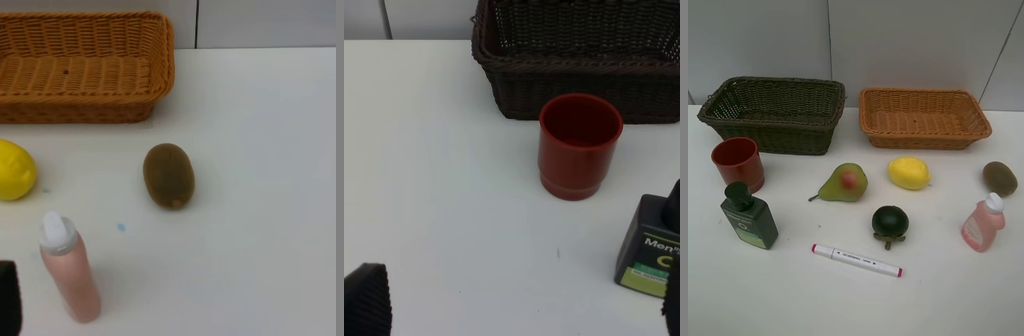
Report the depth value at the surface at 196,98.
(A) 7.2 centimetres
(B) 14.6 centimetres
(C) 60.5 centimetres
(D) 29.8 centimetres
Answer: C
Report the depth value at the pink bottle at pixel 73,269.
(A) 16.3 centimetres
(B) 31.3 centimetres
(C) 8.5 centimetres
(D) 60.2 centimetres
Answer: B
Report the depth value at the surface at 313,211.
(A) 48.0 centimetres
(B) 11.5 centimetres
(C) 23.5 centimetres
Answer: A
